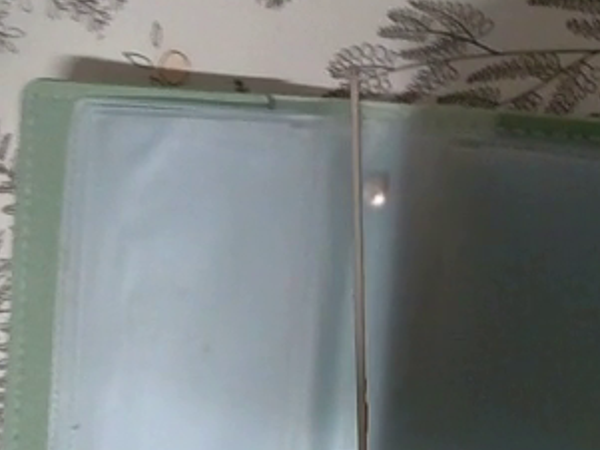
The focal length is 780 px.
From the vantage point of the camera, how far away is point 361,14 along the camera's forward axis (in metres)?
0.142

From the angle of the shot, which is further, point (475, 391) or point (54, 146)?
point (54, 146)

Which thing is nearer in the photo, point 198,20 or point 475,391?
point 475,391

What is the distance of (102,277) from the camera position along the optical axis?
0.580 ft

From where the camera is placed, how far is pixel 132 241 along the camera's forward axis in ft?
0.588

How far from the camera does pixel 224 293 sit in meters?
0.169

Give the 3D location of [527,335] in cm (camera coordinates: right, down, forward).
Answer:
(3.9, 1.9, 13.0)

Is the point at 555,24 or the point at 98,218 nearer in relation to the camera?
the point at 555,24

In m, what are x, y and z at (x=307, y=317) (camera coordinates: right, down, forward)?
(0.002, 0.018, 0.157)

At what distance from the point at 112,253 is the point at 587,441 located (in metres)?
0.107

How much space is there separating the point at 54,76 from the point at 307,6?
6.5 centimetres

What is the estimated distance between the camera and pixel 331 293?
158 mm

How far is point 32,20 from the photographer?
7.11 inches

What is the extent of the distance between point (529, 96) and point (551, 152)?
0.40 inches

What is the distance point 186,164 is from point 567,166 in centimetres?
8.2

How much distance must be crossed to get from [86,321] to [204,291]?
0.090ft

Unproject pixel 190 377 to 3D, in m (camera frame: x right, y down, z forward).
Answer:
(-0.023, 0.033, 0.172)

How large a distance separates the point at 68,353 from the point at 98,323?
0.011 m

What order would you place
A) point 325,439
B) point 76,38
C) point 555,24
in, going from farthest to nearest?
point 76,38, point 325,439, point 555,24

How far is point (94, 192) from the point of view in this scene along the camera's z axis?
175mm

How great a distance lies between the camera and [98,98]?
172 mm

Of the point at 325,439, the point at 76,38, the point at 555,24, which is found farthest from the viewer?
the point at 76,38

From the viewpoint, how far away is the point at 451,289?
0.136 meters
